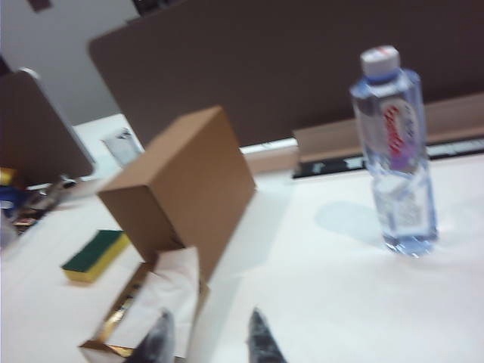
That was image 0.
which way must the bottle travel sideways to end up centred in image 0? left
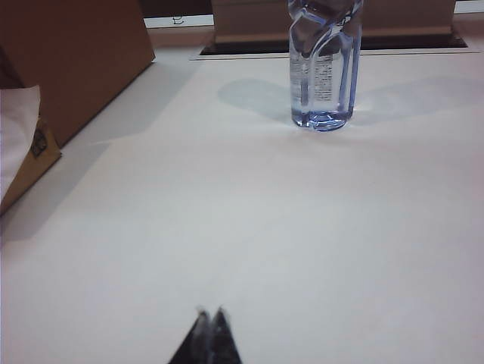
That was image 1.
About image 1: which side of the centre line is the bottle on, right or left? right
